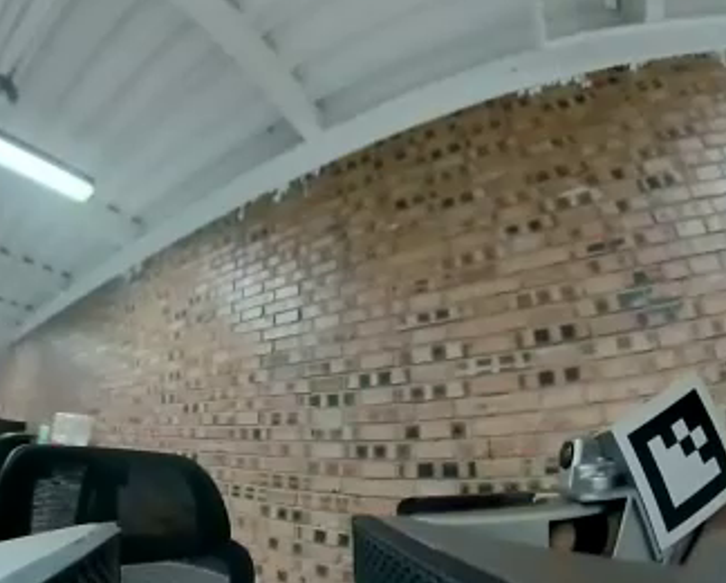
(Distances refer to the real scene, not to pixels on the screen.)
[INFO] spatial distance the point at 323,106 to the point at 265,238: 0.90 metres.
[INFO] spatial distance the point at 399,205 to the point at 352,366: 0.70 metres.
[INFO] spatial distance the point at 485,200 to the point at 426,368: 0.67 metres.
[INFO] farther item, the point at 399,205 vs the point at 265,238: The point at 265,238.
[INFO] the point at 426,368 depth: 1.16 metres.
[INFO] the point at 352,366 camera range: 1.26 metres.
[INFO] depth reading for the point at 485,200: 1.34 metres.
